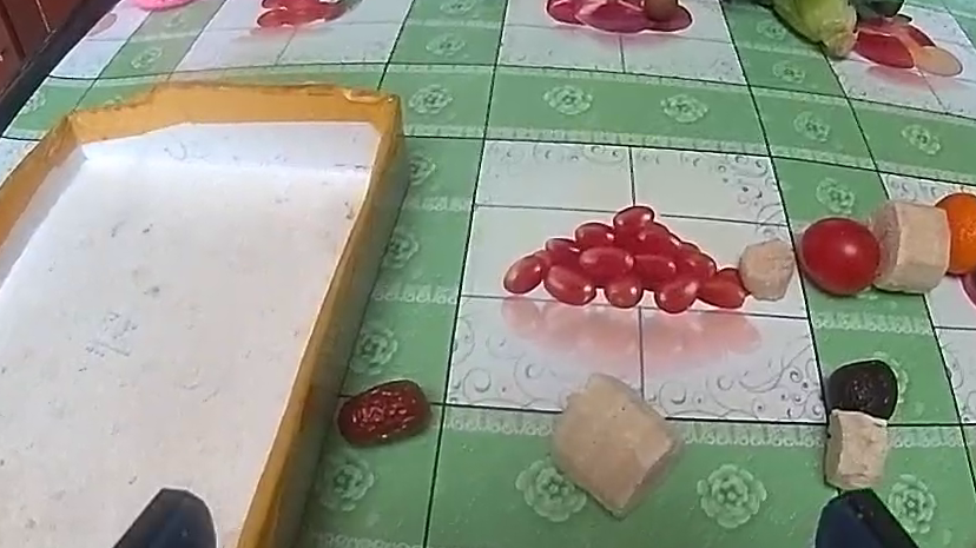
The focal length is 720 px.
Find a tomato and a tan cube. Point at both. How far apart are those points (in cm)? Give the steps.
Tomato: at (835, 246), depth ≈ 25.6 cm
Tan cube: at (613, 443), depth ≈ 20.3 cm
Gap in the image plane ≈ 11.1 cm
Depth gap = 25.6 - 20.3 = 5.3 cm
Distance = √(gap in the image plane² + depth gap²) = √(11.1² + 5.3²) = 12.3 cm
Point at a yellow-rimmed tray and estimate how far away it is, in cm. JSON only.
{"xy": [147, 316], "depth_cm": 26.4}
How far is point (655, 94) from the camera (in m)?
0.354
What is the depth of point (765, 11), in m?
0.421
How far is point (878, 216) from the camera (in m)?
0.268
